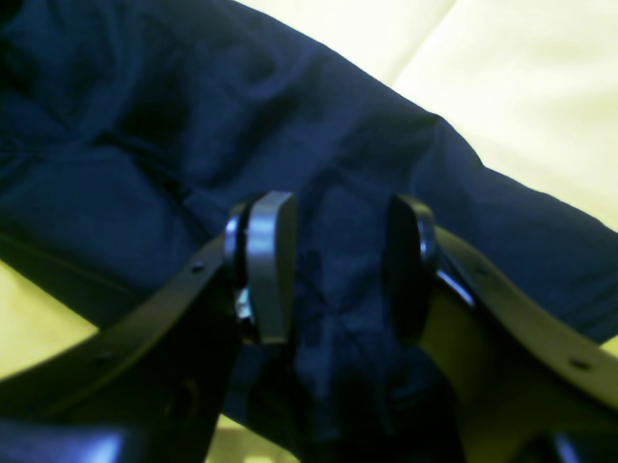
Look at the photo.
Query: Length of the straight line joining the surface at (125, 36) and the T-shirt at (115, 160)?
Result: roughly 0.060 meters
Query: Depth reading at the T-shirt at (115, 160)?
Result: About 0.170 meters.
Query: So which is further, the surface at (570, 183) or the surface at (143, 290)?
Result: The surface at (570, 183) is further away.
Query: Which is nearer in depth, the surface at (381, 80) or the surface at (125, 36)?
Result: It looks like the surface at (125, 36) is nearer.
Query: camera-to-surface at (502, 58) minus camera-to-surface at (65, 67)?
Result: Approximately 0.032 meters.
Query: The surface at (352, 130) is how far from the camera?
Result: 0.163 meters.
